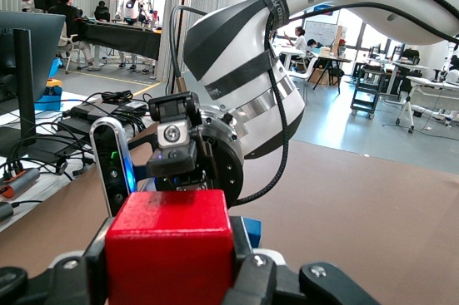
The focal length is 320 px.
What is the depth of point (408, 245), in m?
0.72
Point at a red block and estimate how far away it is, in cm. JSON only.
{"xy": [169, 238], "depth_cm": 13.1}
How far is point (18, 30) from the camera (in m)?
0.87
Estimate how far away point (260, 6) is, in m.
0.41
